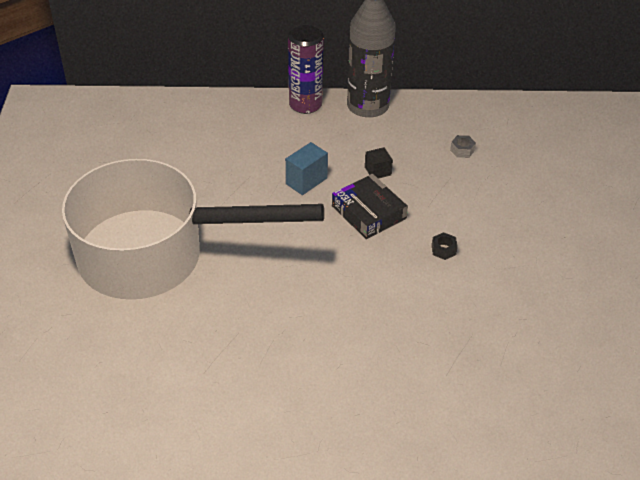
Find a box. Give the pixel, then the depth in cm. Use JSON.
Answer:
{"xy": [369, 206], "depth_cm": 132.7}

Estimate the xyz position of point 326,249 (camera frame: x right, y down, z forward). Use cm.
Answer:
(0.9, 1.3, 130.6)

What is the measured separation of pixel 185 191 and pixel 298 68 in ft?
0.97

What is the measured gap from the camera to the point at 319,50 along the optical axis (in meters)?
1.43

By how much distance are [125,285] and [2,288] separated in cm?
17.0

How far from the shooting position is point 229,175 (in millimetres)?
1408

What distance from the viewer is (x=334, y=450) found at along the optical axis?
3.566 feet

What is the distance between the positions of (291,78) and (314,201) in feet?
0.72

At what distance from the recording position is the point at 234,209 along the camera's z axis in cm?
120.8

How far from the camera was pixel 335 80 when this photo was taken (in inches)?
76.41

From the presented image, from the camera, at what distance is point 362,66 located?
144.1 cm

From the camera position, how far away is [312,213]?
1.18 metres

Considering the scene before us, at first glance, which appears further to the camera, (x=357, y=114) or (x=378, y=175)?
(x=357, y=114)

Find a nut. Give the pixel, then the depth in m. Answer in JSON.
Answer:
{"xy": [463, 146], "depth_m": 1.461}

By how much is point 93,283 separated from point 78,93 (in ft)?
1.41

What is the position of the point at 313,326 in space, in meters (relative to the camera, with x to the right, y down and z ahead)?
(-0.008, 0.109, 1.212)

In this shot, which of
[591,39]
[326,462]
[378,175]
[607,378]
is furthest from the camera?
[591,39]

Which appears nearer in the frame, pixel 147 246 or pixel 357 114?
pixel 147 246

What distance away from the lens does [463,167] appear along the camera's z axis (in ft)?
4.68
